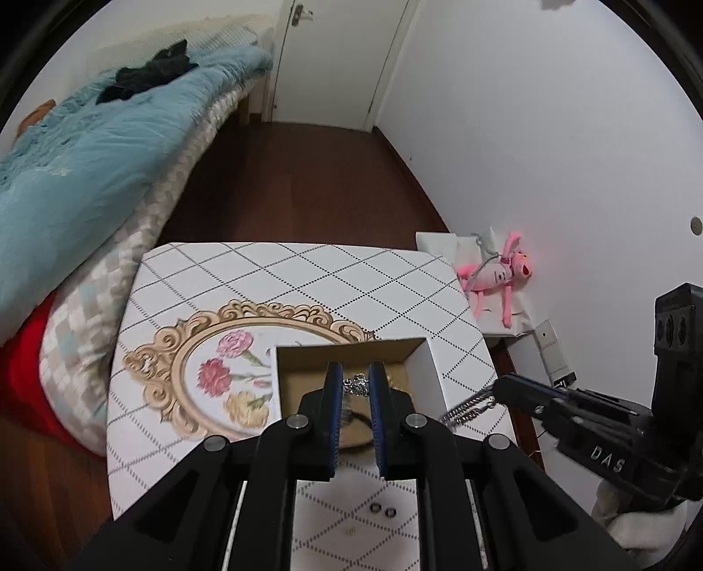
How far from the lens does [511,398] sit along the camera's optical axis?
0.144 meters

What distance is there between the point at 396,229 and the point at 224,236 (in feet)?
2.642

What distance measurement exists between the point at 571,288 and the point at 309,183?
1306 millimetres

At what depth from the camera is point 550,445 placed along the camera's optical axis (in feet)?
2.132

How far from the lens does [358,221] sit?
126.0 centimetres

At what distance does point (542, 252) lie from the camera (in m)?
0.742

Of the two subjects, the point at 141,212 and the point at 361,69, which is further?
the point at 361,69

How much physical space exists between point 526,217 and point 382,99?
1.731m

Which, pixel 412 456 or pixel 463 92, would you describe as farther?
pixel 463 92

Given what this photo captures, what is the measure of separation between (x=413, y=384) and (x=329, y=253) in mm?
252

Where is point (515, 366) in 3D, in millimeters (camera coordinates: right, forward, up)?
(616, 869, -262)

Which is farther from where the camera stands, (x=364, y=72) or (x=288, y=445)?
(x=364, y=72)

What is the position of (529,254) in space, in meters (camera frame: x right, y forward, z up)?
(0.623, 0.799, 0.153)

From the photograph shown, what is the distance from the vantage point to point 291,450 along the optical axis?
0.066 meters

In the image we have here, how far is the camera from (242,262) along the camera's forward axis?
0.396 metres

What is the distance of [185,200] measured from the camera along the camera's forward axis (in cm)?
105.7

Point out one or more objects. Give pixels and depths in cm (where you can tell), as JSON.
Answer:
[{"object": "open cardboard box", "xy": [420, 352], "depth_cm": 32.4}, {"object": "blue quilt", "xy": [88, 154]}, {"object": "pink plush toy", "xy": [497, 277], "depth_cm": 83.1}, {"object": "silver chain", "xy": [357, 385]}, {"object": "patterned table", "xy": [308, 281], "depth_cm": 40.7}]

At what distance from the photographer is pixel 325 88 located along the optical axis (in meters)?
1.638
